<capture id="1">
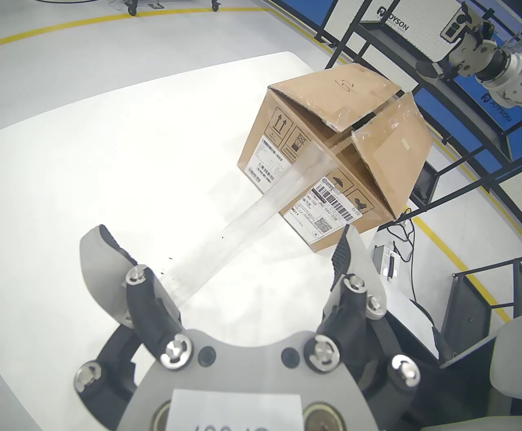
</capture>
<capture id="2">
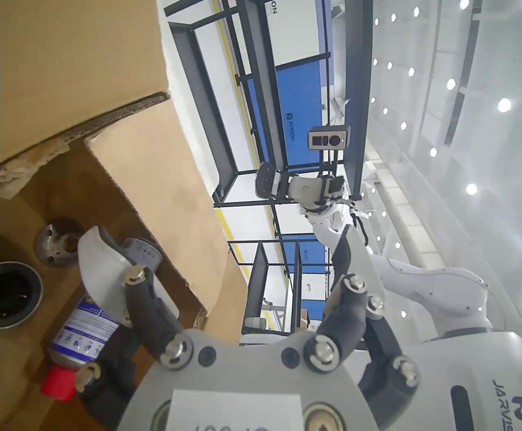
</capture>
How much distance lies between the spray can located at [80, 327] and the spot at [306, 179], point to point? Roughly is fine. 0.35 metres
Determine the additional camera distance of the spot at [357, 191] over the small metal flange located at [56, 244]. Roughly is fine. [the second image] 0.63 metres
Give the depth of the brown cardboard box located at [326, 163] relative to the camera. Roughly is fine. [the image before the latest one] 0.25 metres
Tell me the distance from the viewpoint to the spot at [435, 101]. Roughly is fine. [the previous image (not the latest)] 2.12 metres
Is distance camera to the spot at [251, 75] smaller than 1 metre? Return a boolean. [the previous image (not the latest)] true
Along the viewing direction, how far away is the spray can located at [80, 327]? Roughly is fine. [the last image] 0.19 metres
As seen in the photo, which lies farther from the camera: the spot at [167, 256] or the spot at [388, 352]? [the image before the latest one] the spot at [167, 256]
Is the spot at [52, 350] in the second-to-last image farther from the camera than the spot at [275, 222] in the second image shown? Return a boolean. false
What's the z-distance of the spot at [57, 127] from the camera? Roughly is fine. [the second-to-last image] 0.31 metres
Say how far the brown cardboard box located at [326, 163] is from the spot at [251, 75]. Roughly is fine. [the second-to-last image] 0.45 metres
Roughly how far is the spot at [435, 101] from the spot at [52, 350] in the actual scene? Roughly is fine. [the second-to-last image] 3.46 metres
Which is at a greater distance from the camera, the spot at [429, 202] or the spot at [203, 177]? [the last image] the spot at [429, 202]
